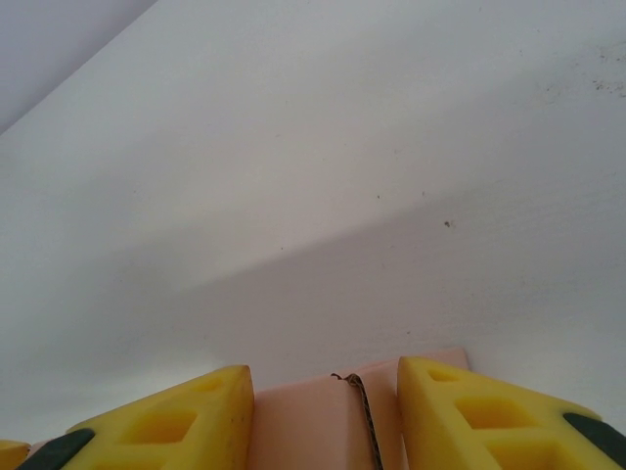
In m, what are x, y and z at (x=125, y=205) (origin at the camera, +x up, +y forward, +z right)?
(0.026, 0.338, -0.168)

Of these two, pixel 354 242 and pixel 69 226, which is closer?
pixel 354 242

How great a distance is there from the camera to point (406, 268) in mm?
189

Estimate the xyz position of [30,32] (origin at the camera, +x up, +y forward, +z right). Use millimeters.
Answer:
(218, 410, -308)

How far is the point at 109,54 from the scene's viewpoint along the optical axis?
42.3 cm

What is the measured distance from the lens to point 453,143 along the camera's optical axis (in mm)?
191

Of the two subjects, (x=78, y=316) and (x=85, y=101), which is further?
(x=85, y=101)

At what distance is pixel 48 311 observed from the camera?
368mm

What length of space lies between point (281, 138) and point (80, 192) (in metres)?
0.253

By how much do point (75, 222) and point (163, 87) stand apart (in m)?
0.161

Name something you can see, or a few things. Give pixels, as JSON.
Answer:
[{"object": "box", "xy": [303, 421]}]

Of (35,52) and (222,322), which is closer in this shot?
(222,322)

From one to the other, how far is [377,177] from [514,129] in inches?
2.76

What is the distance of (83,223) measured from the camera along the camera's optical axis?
1.213 ft

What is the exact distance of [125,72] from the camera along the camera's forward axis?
0.392 meters

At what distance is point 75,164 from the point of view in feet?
1.327

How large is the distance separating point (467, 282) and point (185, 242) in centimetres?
20.1

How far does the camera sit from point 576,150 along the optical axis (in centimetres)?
16.0
